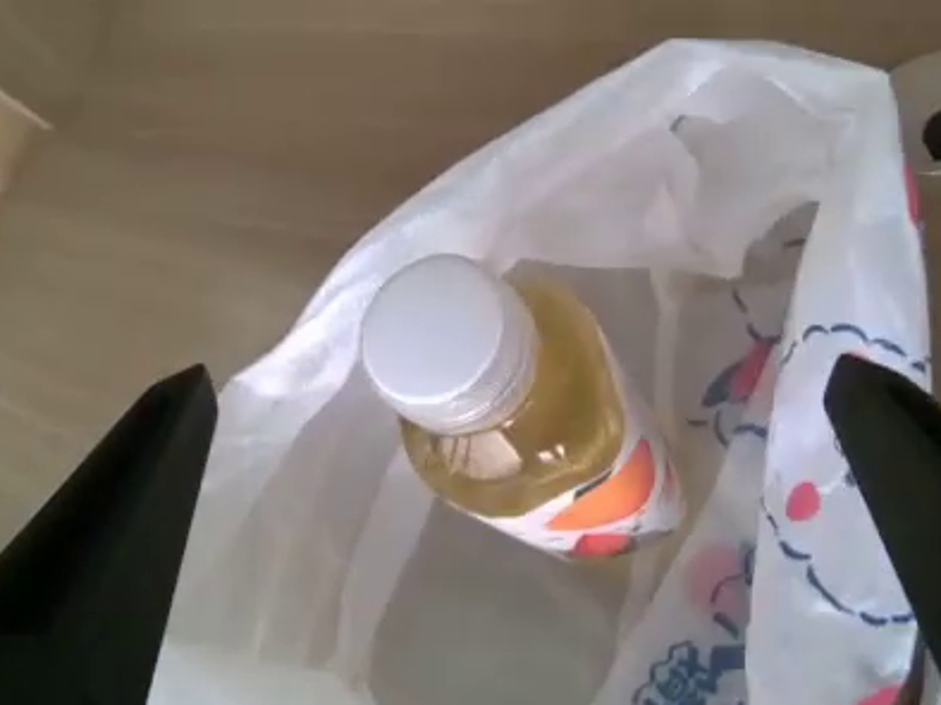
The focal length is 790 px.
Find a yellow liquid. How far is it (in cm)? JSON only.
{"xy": [497, 469], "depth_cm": 18.9}
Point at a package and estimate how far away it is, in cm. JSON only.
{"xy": [423, 677], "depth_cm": 32.0}
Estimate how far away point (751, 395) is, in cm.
28.9
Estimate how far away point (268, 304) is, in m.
0.438
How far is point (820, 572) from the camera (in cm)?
20.0
